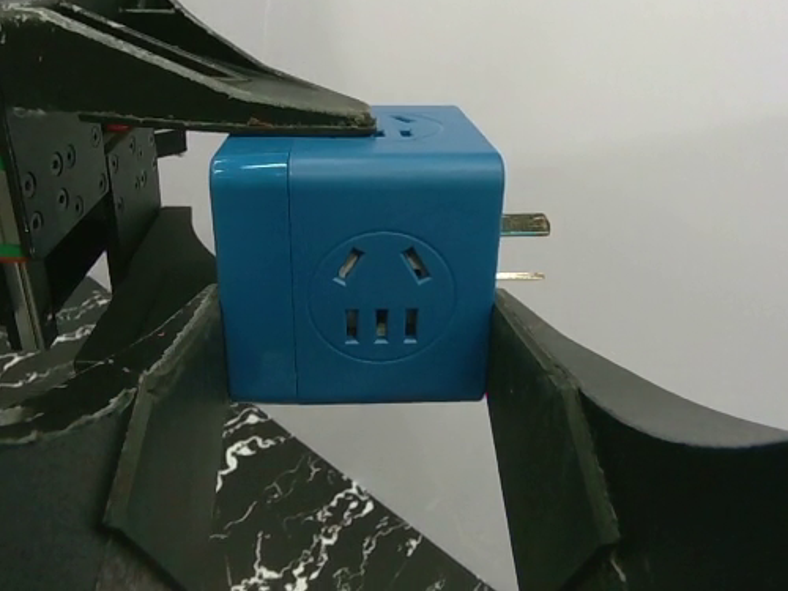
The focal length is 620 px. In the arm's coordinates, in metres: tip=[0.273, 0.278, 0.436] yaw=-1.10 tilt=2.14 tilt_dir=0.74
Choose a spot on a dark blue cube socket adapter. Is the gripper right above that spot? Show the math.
Dark blue cube socket adapter: at (356, 243)
Where the gripper would land: (358, 303)
Gap right in the image ≈ -0.009 m
Gap up in the image ≈ -0.019 m (measured in the arm's xy plane; from this camera angle, the point appears above the landing spot)
Image right, in the arm's axes = (cos(yaw), sin(yaw)) = (cos(-1.10), sin(-1.10)) = (0.454, -0.891)
Image up, in the arm's axes = (-sin(yaw), cos(yaw)) = (0.891, 0.454)
Move = gap right · image right + gap up · image up = -0.009 · (0.454, -0.891) + (-0.019) · (0.891, 0.454) = (-0.021, -0.001) m
Target = tip + move = (0.273, 0.278) + (-0.021, -0.001) = (0.252, 0.277) m
Length of the move = √((-0.021)² + (-0.001)²) = 0.021 m
Lined up (within 0.02 m)? 0.021 ≥ 0.02, so no
